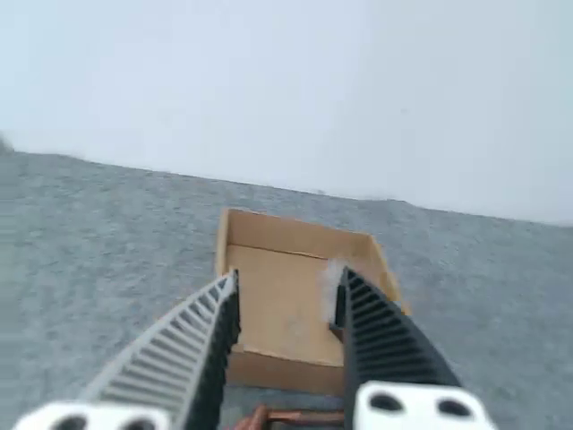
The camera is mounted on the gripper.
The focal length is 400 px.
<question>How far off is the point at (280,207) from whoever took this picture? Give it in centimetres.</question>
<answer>47.5 cm.</answer>
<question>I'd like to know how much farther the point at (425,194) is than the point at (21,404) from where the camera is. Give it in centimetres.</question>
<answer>36.9 cm.</answer>
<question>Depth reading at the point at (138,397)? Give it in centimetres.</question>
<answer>7.7 cm.</answer>
